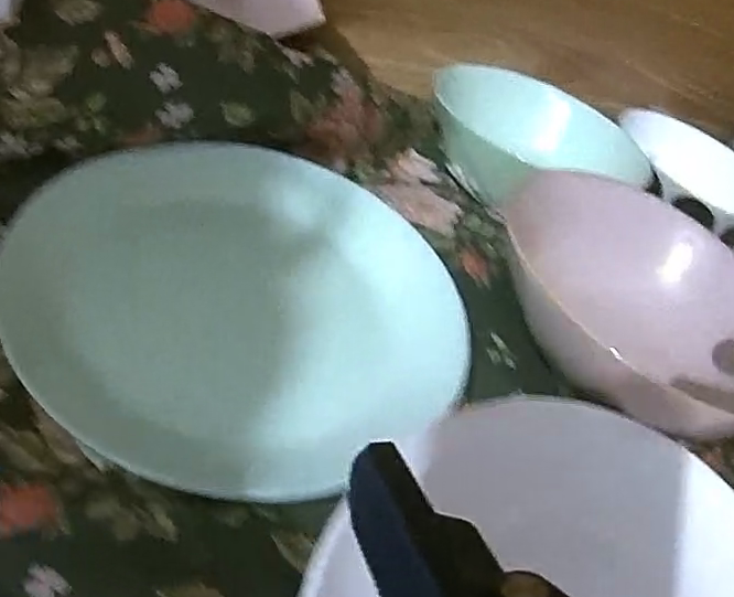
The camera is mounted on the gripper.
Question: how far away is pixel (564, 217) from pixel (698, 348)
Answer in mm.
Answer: 94

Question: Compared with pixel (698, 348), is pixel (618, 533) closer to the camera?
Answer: yes

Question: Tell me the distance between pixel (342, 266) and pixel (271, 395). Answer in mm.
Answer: 79

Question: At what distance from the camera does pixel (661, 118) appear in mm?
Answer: 466

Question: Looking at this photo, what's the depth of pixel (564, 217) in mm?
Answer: 315

